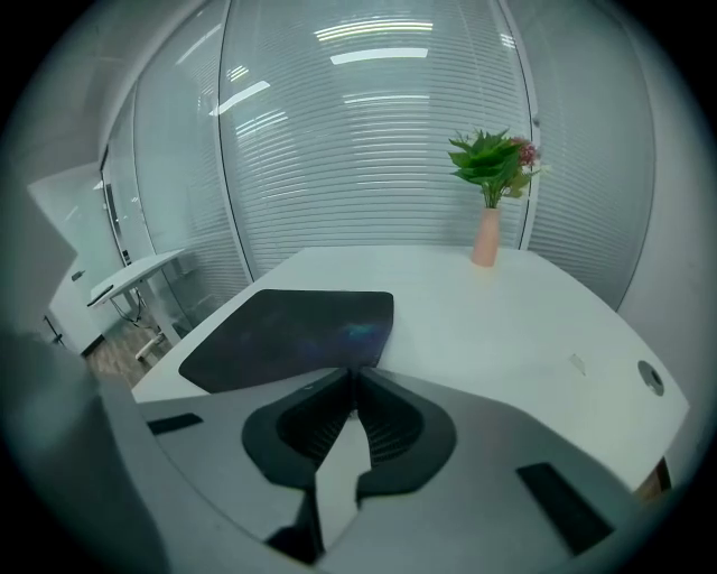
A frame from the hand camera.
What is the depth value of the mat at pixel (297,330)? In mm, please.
About 225 millimetres

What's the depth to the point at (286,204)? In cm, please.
About 57.3 centimetres

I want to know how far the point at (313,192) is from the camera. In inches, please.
About 21.0 inches

